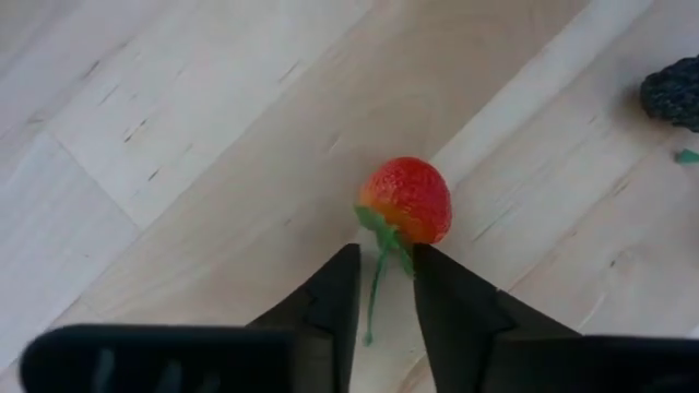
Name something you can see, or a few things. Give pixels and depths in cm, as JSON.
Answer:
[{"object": "red strawberry", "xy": [407, 197], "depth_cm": 9.2}, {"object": "leafy cap", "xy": [384, 231], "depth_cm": 9.5}]

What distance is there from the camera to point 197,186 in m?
0.109

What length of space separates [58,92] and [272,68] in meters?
0.067

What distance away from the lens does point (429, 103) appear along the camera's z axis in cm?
10.8

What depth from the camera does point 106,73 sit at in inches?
4.30

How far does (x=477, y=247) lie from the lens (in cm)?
10.8

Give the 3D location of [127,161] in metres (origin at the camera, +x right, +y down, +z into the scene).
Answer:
(-0.070, -0.012, 0.109)

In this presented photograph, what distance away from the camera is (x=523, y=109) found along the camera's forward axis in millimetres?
108

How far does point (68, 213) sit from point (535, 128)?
0.483ft

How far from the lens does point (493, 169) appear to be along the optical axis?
10.8 centimetres

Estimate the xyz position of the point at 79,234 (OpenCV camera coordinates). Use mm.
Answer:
(-85, 11, 109)

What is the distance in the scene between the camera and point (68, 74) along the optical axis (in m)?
0.109

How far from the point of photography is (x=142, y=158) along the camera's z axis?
0.357ft

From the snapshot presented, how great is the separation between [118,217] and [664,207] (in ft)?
0.553

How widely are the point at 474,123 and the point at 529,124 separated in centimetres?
1.7
